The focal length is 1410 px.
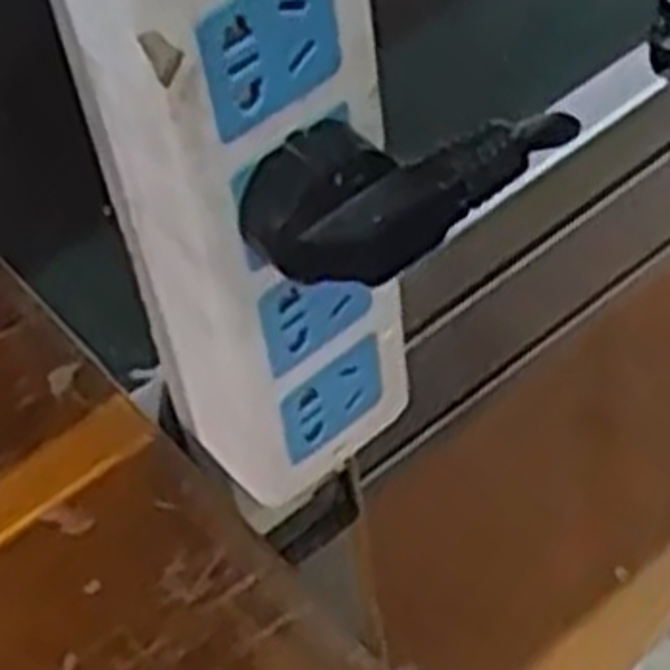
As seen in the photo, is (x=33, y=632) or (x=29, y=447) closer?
(x=33, y=632)

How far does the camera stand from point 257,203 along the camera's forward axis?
305 millimetres

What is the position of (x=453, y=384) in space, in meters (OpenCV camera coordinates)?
(0.049, 0.020, 0.587)

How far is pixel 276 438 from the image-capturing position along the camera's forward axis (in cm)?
37.7

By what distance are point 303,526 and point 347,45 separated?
229 millimetres

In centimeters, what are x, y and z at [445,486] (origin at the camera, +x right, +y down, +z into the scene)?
(11.4, 15.5, 147.0)

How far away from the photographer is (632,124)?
1.739 ft

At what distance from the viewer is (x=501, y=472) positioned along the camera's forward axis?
146.7cm

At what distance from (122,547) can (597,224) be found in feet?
0.83

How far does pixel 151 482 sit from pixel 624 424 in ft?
3.50

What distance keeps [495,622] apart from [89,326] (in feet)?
3.65

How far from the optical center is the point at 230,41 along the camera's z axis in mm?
270

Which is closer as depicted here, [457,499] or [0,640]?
[0,640]

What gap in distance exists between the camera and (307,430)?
0.38 meters

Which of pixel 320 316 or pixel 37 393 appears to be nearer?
pixel 320 316

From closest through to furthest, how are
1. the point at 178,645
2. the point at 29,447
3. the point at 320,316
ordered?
1. the point at 320,316
2. the point at 178,645
3. the point at 29,447

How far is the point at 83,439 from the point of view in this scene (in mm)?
454

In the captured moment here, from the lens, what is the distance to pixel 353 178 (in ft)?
0.97

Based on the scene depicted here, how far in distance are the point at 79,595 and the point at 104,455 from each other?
52mm

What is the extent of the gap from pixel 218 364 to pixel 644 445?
3.775 ft

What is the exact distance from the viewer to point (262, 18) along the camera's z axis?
0.894 feet

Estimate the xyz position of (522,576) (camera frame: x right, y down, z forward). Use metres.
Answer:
(0.198, 0.254, 1.512)

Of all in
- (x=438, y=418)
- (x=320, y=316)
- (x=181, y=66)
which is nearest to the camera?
(x=181, y=66)
